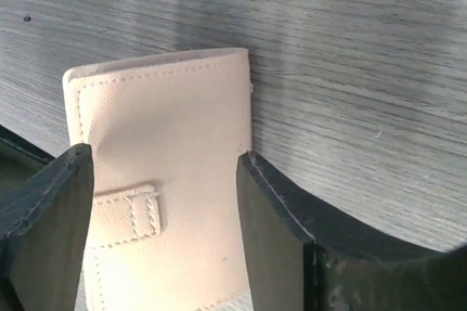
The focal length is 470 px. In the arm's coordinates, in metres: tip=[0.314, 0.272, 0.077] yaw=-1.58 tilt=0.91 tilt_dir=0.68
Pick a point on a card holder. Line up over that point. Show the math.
Card holder: at (156, 107)
Spot straight below the gripper: (226, 131)
Offset right in the picture ≈ -0.013 m
Offset up in the picture ≈ 0.012 m
Picture right, in the arm's axes = (cos(yaw), sin(yaw)) = (cos(-1.58), sin(-1.58)) = (-0.009, -1.000)
Picture up, in the arm's axes = (-sin(yaw), cos(yaw)) = (1.000, -0.009)
Move = offset right · picture right + offset up · picture up = -0.013 · (-0.009, -1.000) + 0.012 · (1.000, -0.009) = (0.012, 0.013) m
Target = tip + move = (0.314, 0.272) + (0.012, 0.013) = (0.326, 0.285) m
Distance to move = √(0.012² + 0.013²) = 0.018 m
Lined up to begin with (within 0.02 m)? 0.018 < 0.02, so yes
